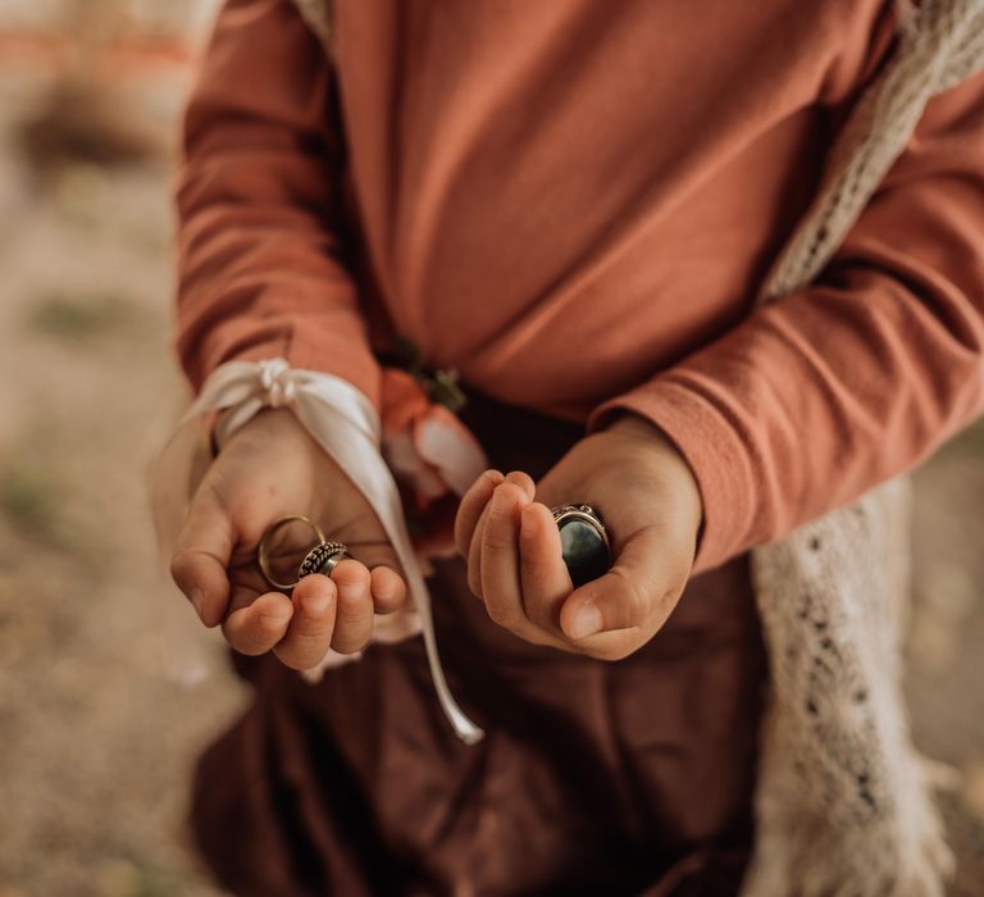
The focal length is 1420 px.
Q: Compute the real length of the gold ring @ (267, 547). Answer in centimetres. Reply in plain English.
A: Somewhere around 2.2 cm.
Q: How far off is the ribbon tail @ (395, 528) from whoever took this picture? Answer in centimetres. Reply in plain English.
A: Roughly 44.2 cm from the viewpoint.
Q: Can you tell how far the ring with green gemstone @ (583, 542) is from the camera? Answer in centimetres. Reply in plain English.
A: The depth is 39.2 cm.
Q: Looking at this photo, what's the depth of the gold ring @ (267, 547)? Answer in centimetres. Reply in plain English.
A: Maybe 43.1 cm.
